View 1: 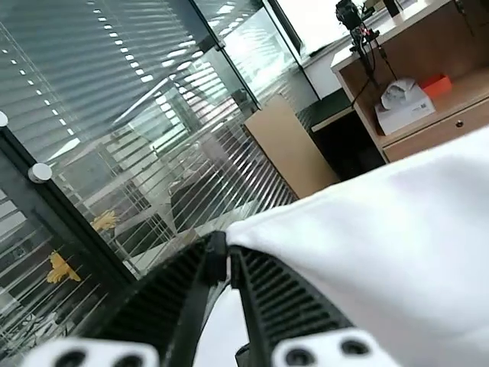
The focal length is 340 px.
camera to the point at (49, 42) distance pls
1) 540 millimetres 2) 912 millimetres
2) 912 millimetres
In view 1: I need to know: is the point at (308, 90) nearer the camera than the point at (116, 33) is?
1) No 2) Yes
1) No
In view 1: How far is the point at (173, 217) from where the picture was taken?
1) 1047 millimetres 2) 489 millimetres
1) 1047 millimetres
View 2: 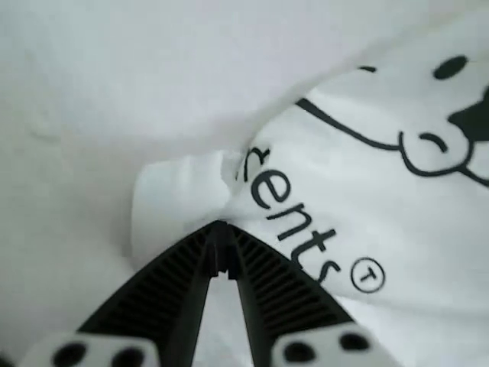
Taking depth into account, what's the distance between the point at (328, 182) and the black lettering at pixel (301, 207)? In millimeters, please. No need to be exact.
15 millimetres.
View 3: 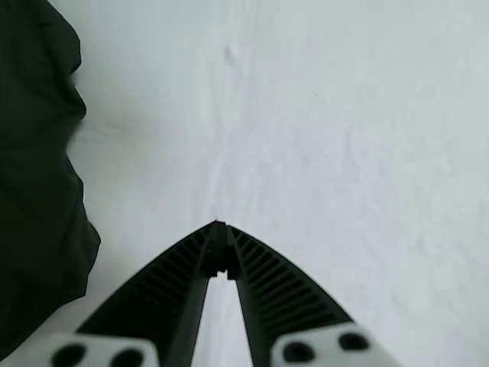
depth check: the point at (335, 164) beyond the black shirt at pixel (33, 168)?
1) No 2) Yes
2) Yes
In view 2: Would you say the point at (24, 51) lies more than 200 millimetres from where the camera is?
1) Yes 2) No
2) No
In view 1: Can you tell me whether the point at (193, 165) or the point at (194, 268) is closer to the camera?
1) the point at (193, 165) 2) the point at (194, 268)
2) the point at (194, 268)
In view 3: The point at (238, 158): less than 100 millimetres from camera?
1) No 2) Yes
1) No
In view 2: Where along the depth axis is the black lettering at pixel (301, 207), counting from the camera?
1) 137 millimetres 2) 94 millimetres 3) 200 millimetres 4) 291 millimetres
1) 137 millimetres
